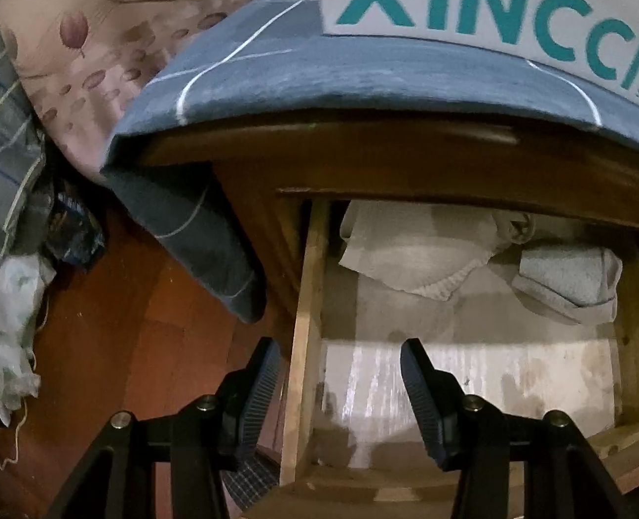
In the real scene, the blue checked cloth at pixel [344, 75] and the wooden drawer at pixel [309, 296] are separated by 164mm, point to point.
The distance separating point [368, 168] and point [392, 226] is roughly 108mm.
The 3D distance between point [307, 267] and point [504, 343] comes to 199mm.
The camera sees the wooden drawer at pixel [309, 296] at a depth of 214mm.
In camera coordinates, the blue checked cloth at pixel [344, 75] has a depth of 68mm.
